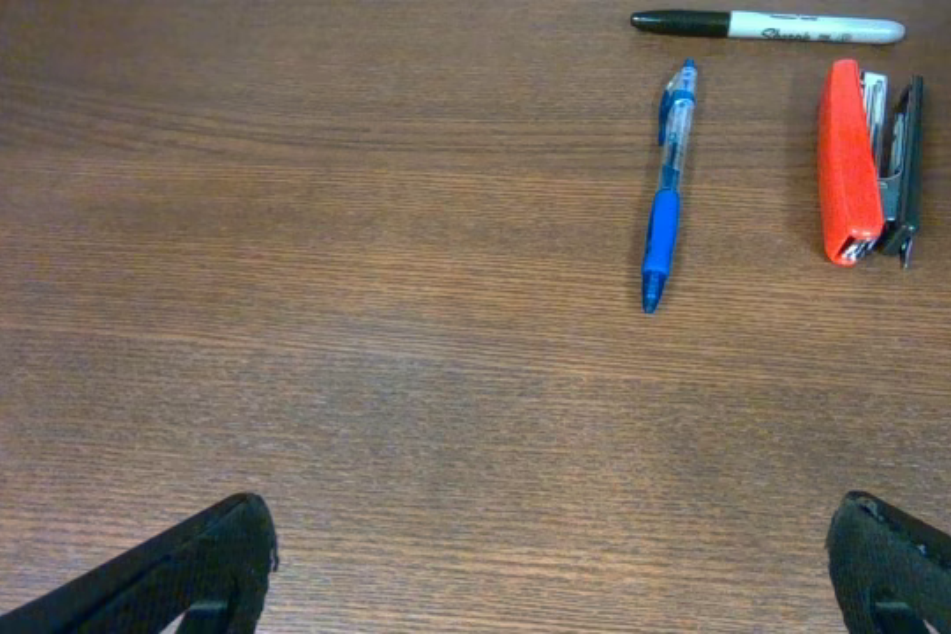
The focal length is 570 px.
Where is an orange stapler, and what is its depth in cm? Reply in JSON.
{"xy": [867, 175], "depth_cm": 22.6}
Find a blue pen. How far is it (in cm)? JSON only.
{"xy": [675, 108], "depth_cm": 26.7}
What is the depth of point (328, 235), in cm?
25.5
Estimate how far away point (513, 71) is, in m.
0.297
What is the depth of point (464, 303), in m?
0.235
